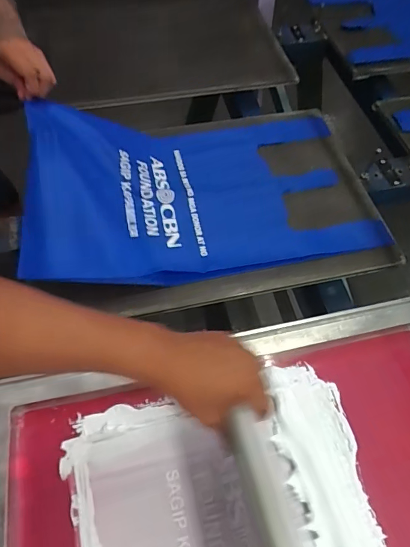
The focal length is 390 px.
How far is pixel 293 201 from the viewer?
68.9cm

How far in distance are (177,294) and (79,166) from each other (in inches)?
9.68

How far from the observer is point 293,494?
17.55 inches

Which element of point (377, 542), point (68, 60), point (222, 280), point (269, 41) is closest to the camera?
point (377, 542)

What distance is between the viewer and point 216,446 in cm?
48.6

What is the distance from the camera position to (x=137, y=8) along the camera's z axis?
3.370 feet

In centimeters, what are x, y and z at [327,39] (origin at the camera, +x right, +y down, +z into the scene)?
(31.0, -59.0, 98.5)

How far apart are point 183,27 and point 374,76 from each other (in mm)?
455

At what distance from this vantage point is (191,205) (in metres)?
0.68

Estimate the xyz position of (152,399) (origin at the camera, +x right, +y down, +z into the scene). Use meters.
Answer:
(-0.068, 0.166, 0.514)

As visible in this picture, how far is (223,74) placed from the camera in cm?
94.5

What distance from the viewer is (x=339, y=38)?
102.2 centimetres

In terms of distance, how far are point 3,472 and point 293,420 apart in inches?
13.96

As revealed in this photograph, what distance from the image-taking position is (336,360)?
0.55 m

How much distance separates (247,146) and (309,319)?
367 millimetres

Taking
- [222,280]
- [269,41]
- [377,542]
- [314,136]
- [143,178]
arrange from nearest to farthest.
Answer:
[377,542], [222,280], [143,178], [314,136], [269,41]

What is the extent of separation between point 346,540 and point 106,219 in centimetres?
51.0

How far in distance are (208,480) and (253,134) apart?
2.000 ft

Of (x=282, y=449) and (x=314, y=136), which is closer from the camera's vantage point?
(x=282, y=449)

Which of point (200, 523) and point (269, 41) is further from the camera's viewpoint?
point (269, 41)

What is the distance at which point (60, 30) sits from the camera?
100.7 centimetres

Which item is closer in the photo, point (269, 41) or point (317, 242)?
point (317, 242)

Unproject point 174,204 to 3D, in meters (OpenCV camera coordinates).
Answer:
(-0.052, -0.119, 0.674)
